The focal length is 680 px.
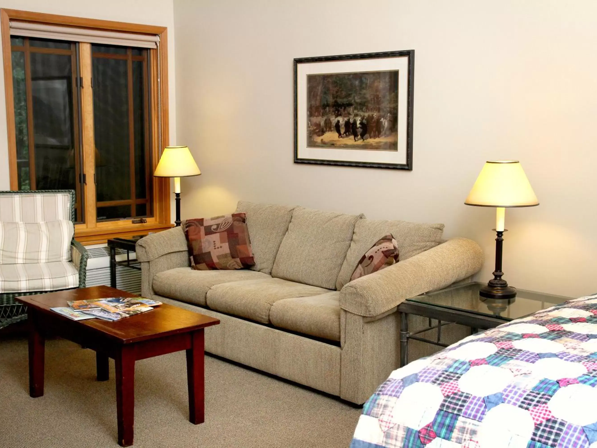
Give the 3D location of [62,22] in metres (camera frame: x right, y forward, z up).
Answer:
(-1.70, 4.95, 1.45)

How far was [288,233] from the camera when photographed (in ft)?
14.6

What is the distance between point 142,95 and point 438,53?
2.67m

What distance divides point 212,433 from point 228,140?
2.72 meters

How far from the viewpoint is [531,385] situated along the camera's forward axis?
61.2 inches

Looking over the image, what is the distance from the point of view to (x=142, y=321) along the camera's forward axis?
121 inches

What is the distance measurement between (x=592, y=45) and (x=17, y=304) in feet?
11.7

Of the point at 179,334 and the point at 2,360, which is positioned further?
the point at 2,360

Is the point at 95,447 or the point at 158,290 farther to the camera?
the point at 158,290

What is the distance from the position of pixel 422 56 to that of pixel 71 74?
271 cm

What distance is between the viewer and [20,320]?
166 inches

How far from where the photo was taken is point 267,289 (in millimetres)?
3962

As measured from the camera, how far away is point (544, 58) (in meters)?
3.46

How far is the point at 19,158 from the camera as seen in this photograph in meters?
4.97

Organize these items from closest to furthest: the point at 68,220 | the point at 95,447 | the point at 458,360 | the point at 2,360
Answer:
the point at 458,360
the point at 95,447
the point at 2,360
the point at 68,220

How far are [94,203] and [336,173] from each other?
201 cm

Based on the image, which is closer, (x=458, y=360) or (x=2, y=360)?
(x=458, y=360)

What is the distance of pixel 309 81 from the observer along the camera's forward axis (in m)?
4.61

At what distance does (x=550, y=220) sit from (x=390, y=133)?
1116 millimetres

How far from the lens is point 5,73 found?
4.73m

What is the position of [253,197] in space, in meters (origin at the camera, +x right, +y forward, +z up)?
(-0.33, 5.13, 0.20)

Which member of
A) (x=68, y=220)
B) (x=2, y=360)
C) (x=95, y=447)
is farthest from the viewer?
(x=68, y=220)

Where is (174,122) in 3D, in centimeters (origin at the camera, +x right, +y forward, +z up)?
(-103, 569, 84)
